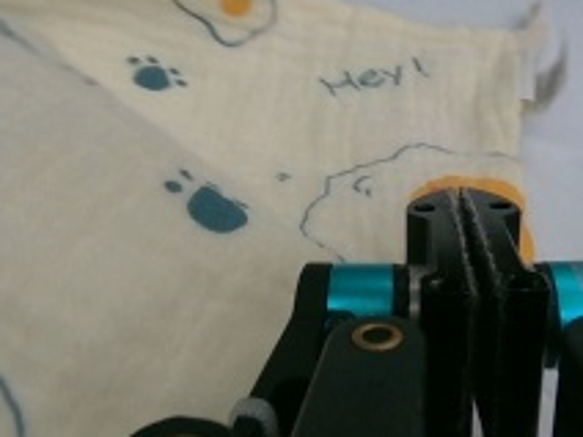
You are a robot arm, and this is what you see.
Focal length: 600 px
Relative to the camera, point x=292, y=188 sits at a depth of 6.4 inches.
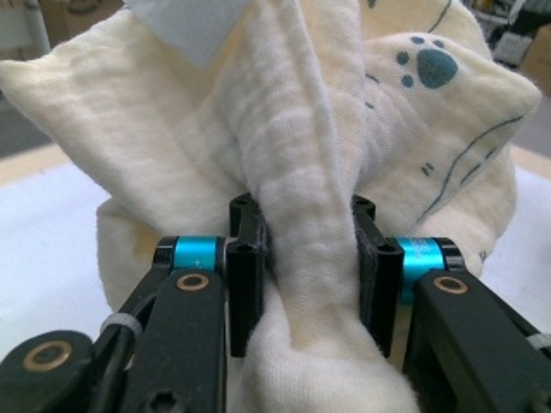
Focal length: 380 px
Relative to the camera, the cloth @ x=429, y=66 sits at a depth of 5.3 inches.
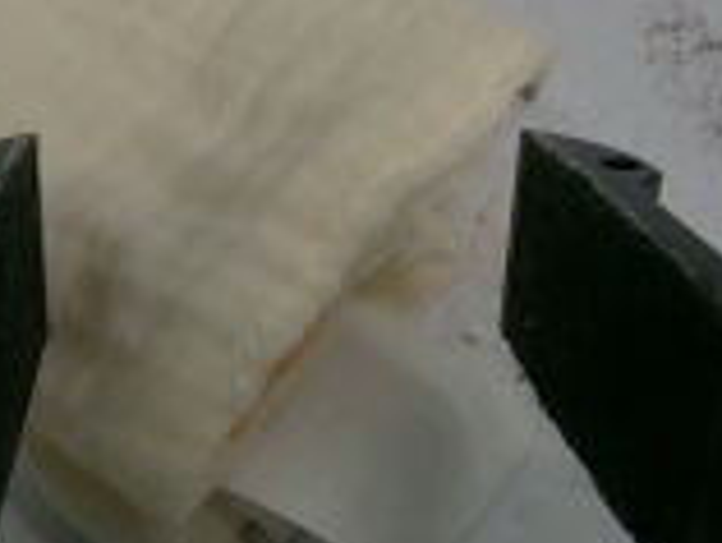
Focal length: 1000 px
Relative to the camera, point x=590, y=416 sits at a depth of 3.6 inches.
